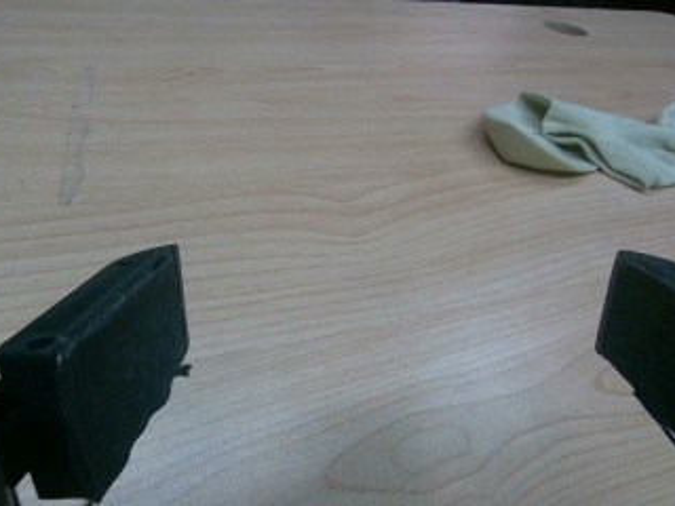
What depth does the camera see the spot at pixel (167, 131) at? 254 millimetres
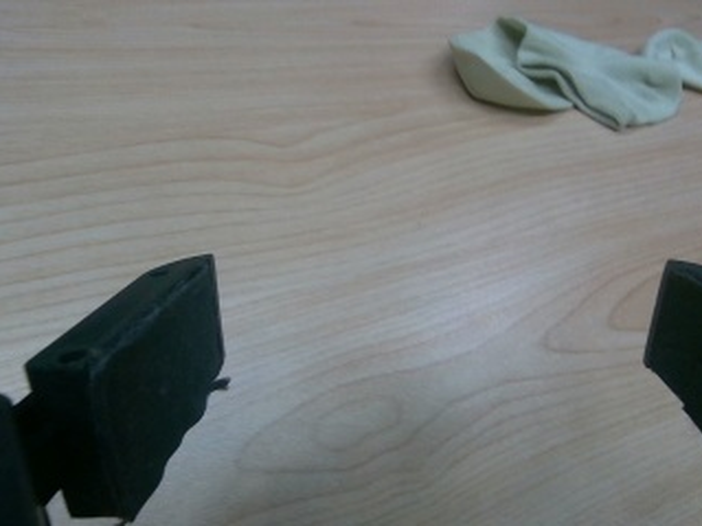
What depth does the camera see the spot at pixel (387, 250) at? 170 millimetres
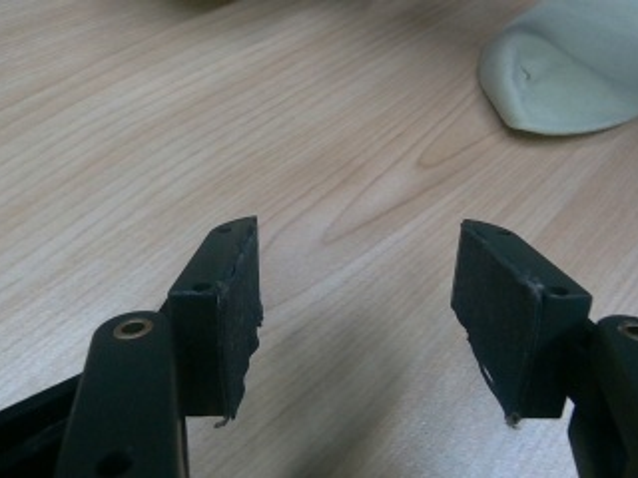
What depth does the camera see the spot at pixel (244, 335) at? 85 millimetres
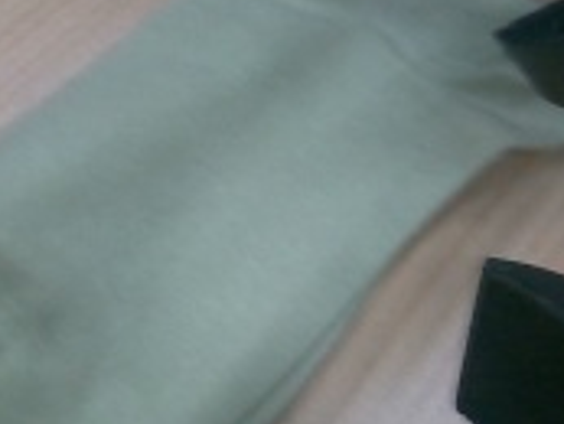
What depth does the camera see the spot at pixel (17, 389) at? 119 millimetres
